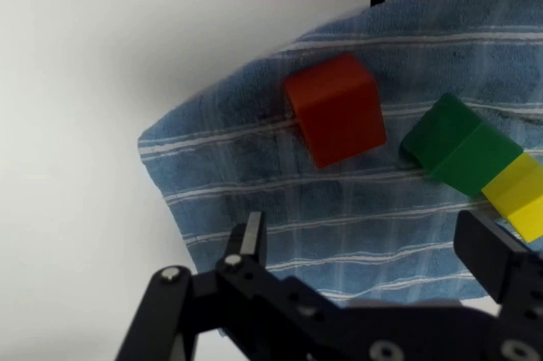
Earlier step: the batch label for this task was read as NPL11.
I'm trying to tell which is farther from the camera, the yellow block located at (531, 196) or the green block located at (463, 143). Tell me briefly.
The yellow block, by depth.
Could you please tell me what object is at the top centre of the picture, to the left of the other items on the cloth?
A red block
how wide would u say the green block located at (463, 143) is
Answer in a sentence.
I'd put it at 6.9 cm.
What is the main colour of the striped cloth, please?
Blue
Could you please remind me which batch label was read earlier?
The batch label read earlier was NPL11.
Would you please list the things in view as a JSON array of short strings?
["red block", "green block", "yellow block", "blue striped cloth", "white surface", "black gripper"]
